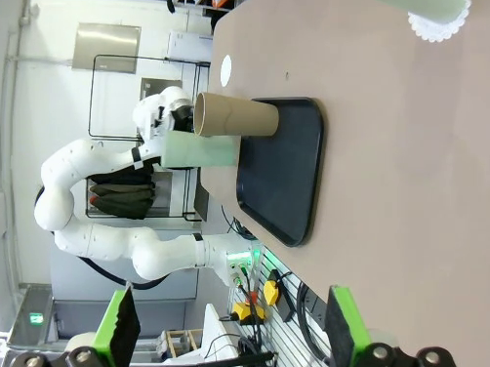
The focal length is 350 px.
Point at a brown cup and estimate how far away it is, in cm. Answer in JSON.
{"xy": [222, 115], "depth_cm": 63.9}
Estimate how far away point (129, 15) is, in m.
3.892
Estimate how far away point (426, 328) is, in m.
0.333
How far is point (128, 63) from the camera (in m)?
4.040
